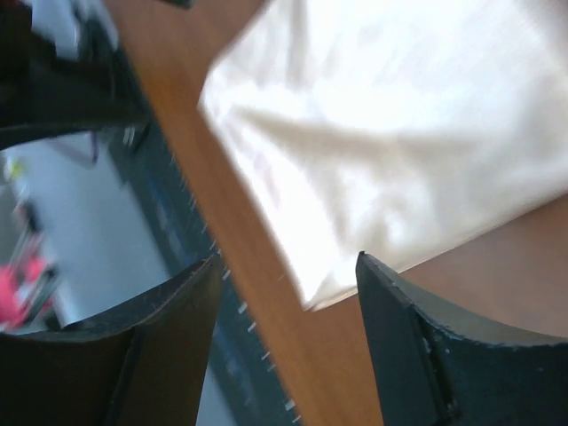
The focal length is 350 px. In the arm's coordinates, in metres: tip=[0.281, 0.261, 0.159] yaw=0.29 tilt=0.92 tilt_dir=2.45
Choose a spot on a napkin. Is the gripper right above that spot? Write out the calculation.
Napkin: at (390, 133)
Spot straight below the gripper: (399, 219)
Offset right in the picture ~ -0.008 m
Offset up in the picture ~ 0.063 m
Picture right, in the arm's axes = (cos(yaw), sin(yaw)) = (cos(0.29), sin(0.29)) = (0.958, 0.286)
Picture up, in the arm's axes = (-sin(yaw), cos(yaw)) = (-0.286, 0.958)
Move = offset right * picture right + offset up * picture up = -0.008 * (0.958, 0.286) + 0.063 * (-0.286, 0.958) = (-0.026, 0.058) m
Target = tip + move = (0.281, 0.261) + (-0.026, 0.058) = (0.255, 0.319) m
Distance to move = sqrt((-0.026)**2 + 0.058**2) = 0.064 m
Lined up (within 0.02 m)? 0.064 >= 0.02, so no
